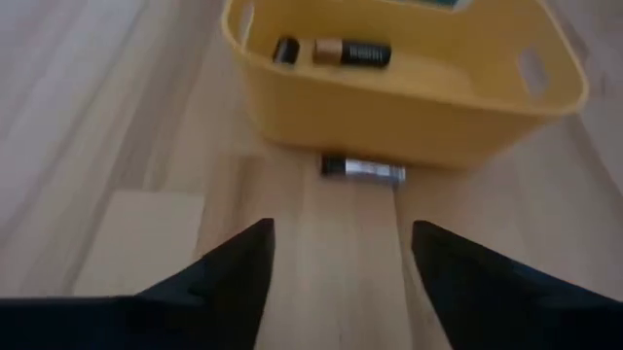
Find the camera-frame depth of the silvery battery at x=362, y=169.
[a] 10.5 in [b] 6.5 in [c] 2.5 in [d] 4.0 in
b
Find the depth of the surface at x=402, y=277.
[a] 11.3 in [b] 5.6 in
b
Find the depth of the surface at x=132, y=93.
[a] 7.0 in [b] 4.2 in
a
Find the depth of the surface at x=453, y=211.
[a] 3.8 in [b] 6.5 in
b
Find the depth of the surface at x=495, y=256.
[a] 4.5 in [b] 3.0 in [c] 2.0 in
b
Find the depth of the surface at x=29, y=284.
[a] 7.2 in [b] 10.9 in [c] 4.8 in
c
